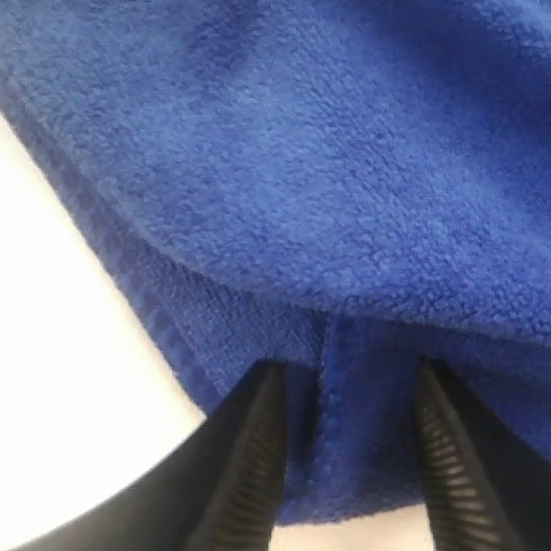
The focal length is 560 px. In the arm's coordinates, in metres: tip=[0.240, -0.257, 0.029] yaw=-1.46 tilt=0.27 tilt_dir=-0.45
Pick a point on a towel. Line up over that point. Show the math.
Towel: pixel (344, 189)
Where the gripper would land: (348, 400)
Gap right in the picture ≈ -0.004 m
Gap up in the picture ≈ 0.045 m
Picture right, in the arm's axes = (cos(yaw), sin(yaw)) = (cos(-1.46), sin(-1.46)) = (0.111, -0.994)
Picture up, in the arm's axes = (-sin(yaw), cos(yaw)) = (0.994, 0.111)
Move = gap right * picture right + gap up * picture up = -0.004 * (0.111, -0.994) + 0.045 * (0.994, 0.111) = (0.044, 0.009) m
Target = tip + move = (0.240, -0.257) + (0.044, 0.009) = (0.284, -0.248) m
Distance to move = sqrt(0.044^2 + 0.009^2) = 0.045 m
Lined up before the move (within 0.02 m)? 0.045 >= 0.02, so no
